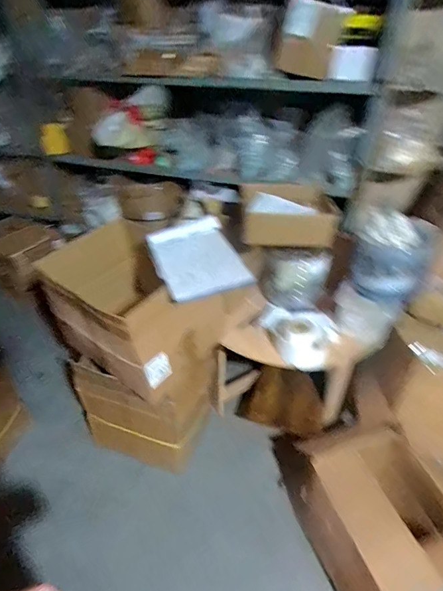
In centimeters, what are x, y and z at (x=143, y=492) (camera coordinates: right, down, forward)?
(-29.9, 75.2, 142.5)

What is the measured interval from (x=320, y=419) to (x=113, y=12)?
6.078ft

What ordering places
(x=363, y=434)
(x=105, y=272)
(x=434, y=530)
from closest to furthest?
(x=434, y=530), (x=363, y=434), (x=105, y=272)

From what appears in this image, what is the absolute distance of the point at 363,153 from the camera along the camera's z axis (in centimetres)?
148.0

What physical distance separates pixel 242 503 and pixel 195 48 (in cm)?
178.3

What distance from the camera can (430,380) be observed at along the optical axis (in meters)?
1.502

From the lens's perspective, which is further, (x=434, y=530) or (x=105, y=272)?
(x=105, y=272)

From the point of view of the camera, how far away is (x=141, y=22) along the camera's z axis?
135.9 cm

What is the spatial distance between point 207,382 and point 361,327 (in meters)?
0.565

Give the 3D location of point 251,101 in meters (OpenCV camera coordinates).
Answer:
(0.122, -0.801, 1.550)

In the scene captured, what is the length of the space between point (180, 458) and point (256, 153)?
1315 mm

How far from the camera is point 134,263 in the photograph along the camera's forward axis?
1.386 metres

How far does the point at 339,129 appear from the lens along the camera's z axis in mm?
1526

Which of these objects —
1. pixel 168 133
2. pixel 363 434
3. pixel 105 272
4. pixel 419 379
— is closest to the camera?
pixel 363 434

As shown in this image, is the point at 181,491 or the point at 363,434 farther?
the point at 181,491

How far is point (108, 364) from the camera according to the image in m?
1.209

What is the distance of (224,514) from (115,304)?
2.905 ft

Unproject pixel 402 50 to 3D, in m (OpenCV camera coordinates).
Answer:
(0.604, -0.820, 1.262)

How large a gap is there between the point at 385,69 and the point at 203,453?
5.209ft

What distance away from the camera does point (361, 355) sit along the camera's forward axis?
1314 mm

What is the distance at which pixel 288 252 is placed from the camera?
4.317 ft

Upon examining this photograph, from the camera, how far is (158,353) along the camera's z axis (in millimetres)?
1052

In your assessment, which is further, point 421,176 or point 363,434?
point 421,176
